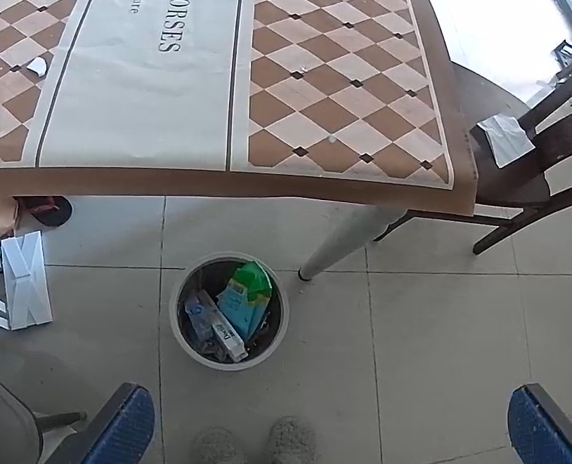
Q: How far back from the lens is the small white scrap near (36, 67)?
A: 0.46 m
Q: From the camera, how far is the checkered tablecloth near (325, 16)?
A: 0.59 m
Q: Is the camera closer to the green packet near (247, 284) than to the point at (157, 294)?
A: yes
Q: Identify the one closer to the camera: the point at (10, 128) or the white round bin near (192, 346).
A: the point at (10, 128)
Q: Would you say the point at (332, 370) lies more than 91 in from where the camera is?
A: no
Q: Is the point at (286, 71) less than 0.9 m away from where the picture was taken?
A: yes
